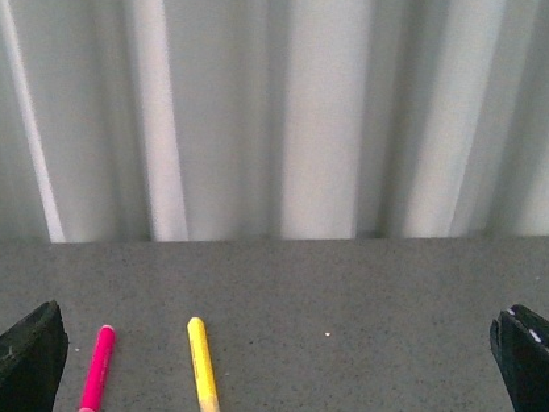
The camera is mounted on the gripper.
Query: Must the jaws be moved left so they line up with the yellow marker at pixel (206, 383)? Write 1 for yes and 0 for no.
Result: 1
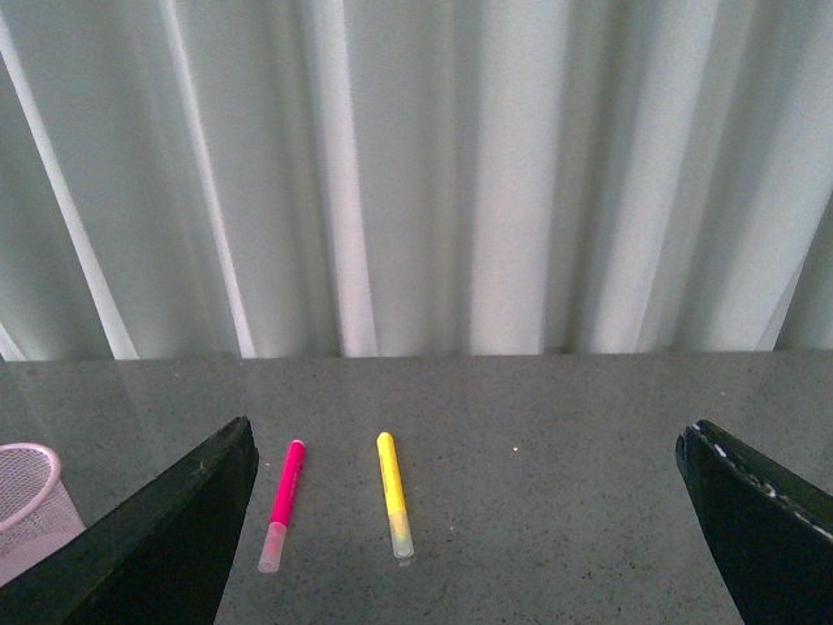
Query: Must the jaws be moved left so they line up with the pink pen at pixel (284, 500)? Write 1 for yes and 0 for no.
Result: 1
